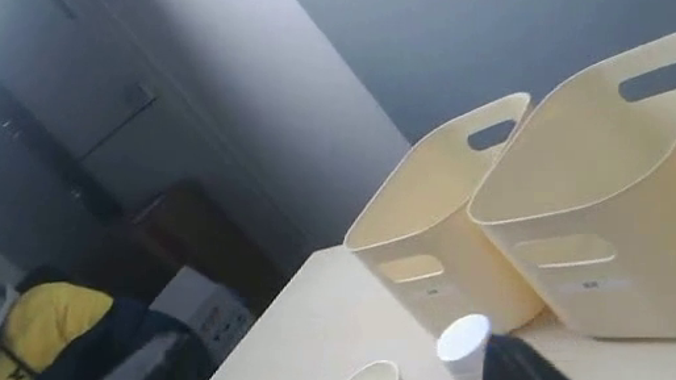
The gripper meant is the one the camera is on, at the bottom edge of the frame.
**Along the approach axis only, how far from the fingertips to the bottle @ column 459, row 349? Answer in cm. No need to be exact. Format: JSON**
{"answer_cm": 22}

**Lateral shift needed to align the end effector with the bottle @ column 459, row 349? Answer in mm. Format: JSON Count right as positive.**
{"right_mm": 71}

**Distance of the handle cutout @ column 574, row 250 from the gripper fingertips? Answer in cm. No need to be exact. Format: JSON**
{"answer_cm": 40}

